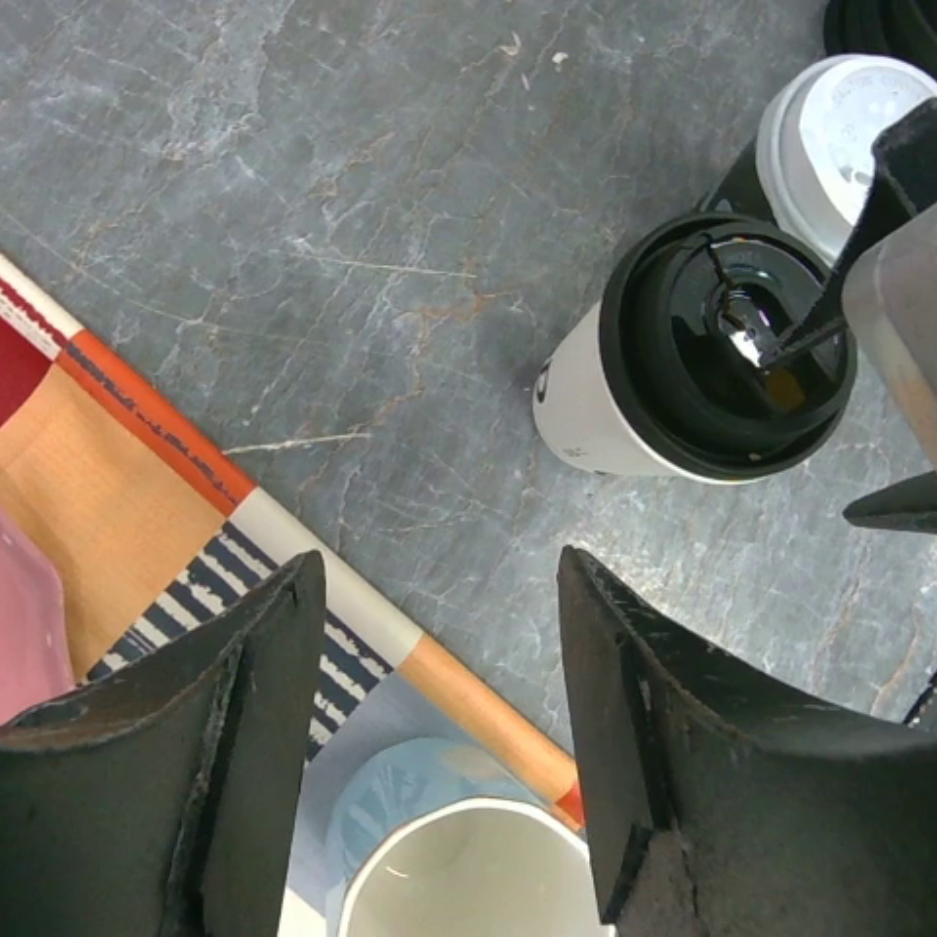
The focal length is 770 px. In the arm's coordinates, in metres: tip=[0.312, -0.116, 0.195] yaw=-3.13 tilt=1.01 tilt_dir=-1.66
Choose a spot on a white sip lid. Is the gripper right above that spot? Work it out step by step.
White sip lid: at (820, 125)
Going straight down, the gripper lands at: (373, 566)
Gap right in the image ≈ 0.155 m
Gap up in the image ≈ 0.161 m
Image right, in the arm's axes = (cos(yaw), sin(yaw)) = (cos(-3.13), sin(-3.13)) = (-1.000, -0.012)
Image up, in the arm's axes = (-sin(yaw), cos(yaw)) = (0.012, -1.000)
Move = gap right · image right + gap up · image up = 0.155 · (-1.000, -0.012) + 0.161 · (0.012, -1.000) = (-0.153, -0.163) m
Goal = tip + move = (0.312, -0.116) + (-0.153, -0.163) = (0.159, -0.279) m
Length of the move = √((-0.153)² + (-0.163)²) = 0.224 m
Lined up (within 0.02 m)? 0.224 ≥ 0.02, so no
